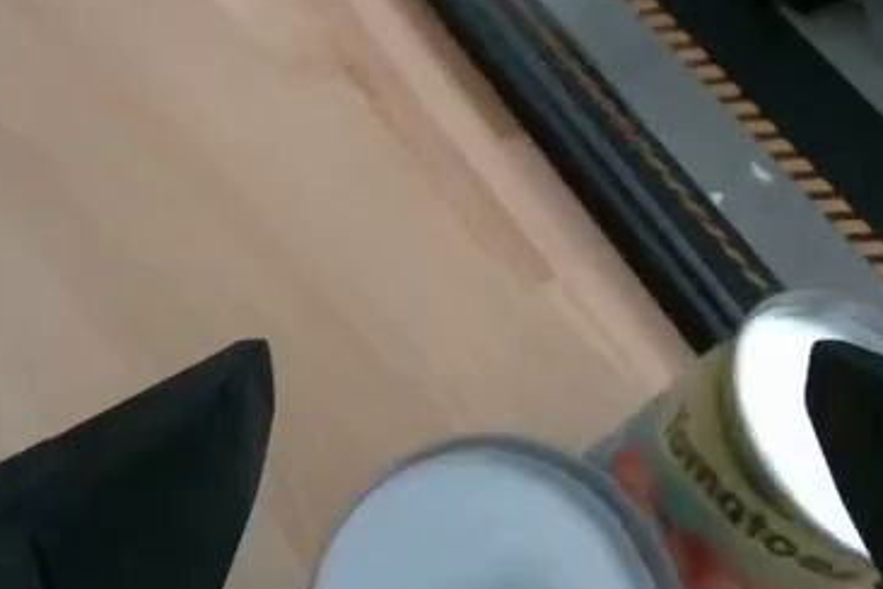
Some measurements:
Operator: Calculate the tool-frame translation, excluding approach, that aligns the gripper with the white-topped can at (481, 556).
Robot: Jog 1.0cm to the left and 4.6cm down.
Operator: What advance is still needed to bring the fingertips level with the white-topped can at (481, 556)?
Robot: 1.3cm in the pointing direction.
